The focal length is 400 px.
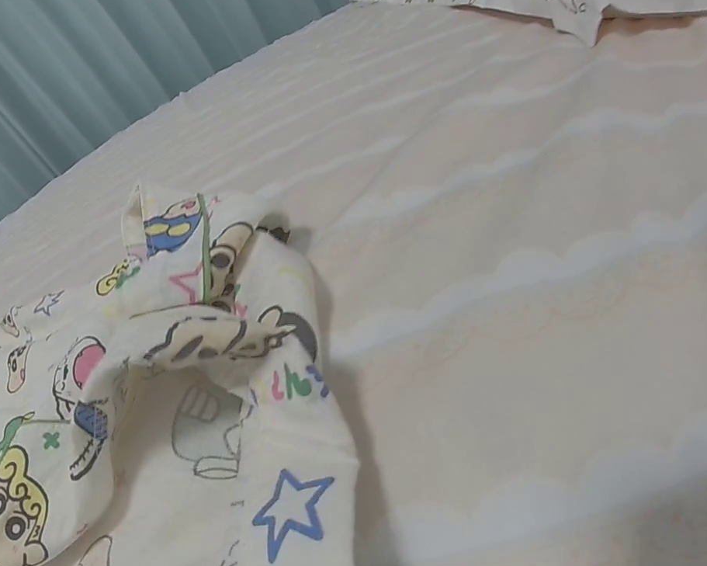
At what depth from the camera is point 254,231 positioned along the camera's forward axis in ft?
0.612

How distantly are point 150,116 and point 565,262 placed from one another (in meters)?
1.150

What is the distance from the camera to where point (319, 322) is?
16.4cm

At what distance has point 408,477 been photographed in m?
0.104

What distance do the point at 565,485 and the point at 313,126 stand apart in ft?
1.060

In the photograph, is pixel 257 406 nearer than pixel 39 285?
Yes

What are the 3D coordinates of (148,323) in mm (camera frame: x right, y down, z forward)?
(-72, 12, 130)

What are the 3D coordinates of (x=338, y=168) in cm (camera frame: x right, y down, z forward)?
(-0.8, -7.3, 26.3)

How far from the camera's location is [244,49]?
51.32 inches

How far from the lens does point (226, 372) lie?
132 mm

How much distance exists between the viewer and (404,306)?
156 mm

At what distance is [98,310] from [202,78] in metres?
1.367

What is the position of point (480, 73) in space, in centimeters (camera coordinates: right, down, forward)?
(10.3, -16.3, 31.3)

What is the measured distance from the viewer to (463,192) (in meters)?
0.196

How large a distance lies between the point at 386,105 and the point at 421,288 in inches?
8.42

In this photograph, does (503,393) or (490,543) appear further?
(503,393)

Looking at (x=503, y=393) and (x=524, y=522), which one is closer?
(x=524, y=522)

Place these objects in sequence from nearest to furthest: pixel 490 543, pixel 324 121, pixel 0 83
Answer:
pixel 490 543 < pixel 324 121 < pixel 0 83

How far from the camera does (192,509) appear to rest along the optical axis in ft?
0.346

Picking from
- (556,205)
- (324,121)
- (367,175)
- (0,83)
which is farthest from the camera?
(0,83)

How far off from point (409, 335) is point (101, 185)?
63.5 centimetres

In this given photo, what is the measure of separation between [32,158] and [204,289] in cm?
169.5

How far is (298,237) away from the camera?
21.6 cm
